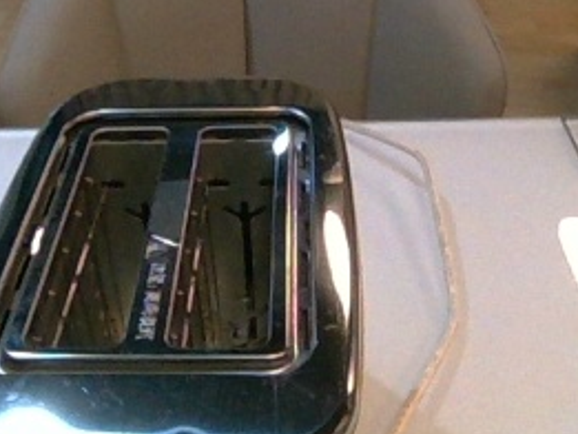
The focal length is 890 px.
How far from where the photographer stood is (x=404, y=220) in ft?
2.217

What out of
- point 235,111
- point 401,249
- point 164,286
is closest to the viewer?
point 164,286

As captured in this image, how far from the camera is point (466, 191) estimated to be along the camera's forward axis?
2.312ft

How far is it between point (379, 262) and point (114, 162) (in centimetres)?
26.8

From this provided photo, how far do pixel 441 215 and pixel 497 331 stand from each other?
0.122m

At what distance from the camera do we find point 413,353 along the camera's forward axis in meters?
0.571

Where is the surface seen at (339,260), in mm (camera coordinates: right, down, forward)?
(20, 17, 354)

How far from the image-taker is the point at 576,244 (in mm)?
654

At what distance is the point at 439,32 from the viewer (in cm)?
85.2

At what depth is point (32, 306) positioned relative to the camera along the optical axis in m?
0.333

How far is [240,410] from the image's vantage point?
29.4 centimetres

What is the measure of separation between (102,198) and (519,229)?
1.198ft

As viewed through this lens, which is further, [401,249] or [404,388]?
[401,249]

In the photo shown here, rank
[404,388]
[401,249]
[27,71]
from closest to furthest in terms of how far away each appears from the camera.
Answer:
[404,388]
[401,249]
[27,71]

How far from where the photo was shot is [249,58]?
0.946 metres

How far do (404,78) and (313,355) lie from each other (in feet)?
2.031

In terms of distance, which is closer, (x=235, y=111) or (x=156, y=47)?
(x=235, y=111)

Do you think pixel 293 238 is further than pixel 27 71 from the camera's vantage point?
No

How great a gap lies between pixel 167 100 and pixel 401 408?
234 mm

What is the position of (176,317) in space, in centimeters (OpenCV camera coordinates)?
(-4.3, 3.8, 33.9)

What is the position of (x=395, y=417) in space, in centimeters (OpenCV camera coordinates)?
(6.2, 11.7, 53.1)

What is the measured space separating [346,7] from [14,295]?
0.637 m

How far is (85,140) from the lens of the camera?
423mm
